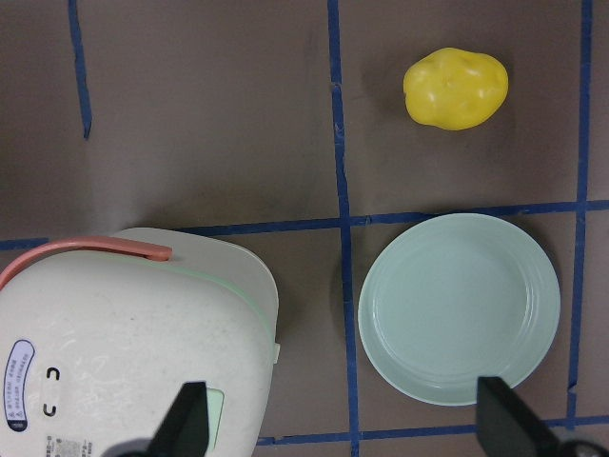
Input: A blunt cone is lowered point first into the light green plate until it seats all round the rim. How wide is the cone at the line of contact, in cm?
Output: 18.7
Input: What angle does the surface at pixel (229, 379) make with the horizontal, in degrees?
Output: 13
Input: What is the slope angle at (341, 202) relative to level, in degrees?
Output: 0
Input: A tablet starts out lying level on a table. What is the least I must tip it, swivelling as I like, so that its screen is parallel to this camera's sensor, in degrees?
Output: 10
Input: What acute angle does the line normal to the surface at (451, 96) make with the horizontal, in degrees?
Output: 79
